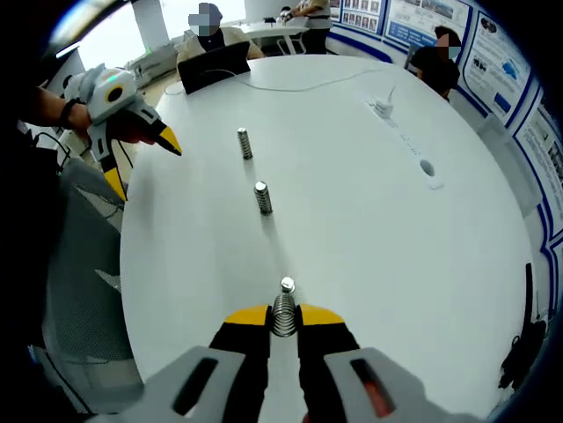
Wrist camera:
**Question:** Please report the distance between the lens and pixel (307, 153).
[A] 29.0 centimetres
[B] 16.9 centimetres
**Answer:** [A]

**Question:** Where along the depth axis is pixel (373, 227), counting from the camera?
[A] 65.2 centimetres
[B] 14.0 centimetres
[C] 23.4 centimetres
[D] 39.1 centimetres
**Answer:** [C]

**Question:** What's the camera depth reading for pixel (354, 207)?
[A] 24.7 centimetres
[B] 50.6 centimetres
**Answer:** [A]

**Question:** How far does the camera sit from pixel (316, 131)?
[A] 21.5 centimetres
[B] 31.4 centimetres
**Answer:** [B]

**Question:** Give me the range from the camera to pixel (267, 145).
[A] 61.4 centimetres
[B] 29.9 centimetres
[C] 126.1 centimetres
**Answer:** [B]

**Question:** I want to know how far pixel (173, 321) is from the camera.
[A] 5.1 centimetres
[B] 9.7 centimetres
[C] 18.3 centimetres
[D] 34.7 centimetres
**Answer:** [C]

